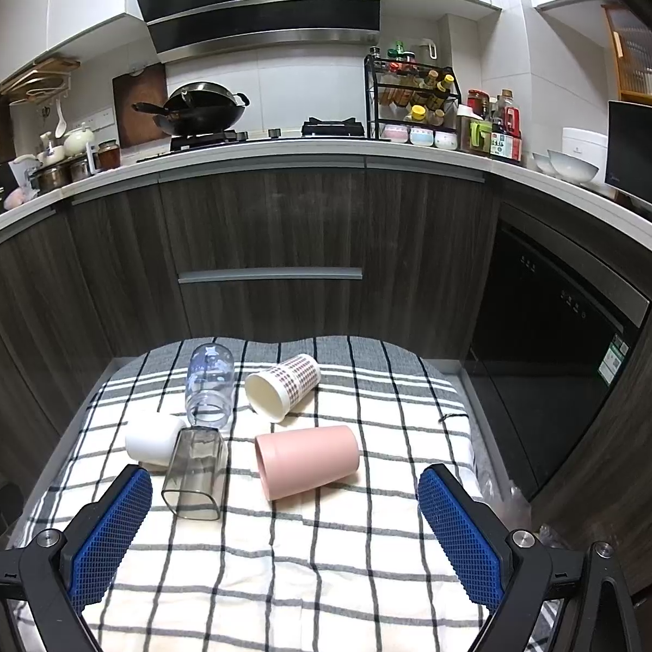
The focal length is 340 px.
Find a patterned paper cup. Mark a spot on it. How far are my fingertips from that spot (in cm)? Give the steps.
Where the fingertips would meet: pixel (285, 463), depth ≈ 12.9 cm
Patterned paper cup: pixel (282, 385), depth ≈ 42.4 cm
Ahead = object depth − fingertip depth = 42.4 − 12.9 = 29.5 cm
Right of the fingertips ≈ -0.2 cm
Down from the fingertips ≈ -1.9 cm
Total distance = √(ahead² + right² + down²) = √(29.5² + (-0.2)² + (-1.9)²) = 29.6 cm
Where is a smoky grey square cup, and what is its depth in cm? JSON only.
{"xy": [196, 471], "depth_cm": 33.1}
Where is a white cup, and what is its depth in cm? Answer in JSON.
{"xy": [151, 440], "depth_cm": 36.9}
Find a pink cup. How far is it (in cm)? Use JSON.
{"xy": [306, 461], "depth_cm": 33.5}
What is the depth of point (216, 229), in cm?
92.4
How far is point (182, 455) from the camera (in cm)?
35.0
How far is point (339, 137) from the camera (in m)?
0.773
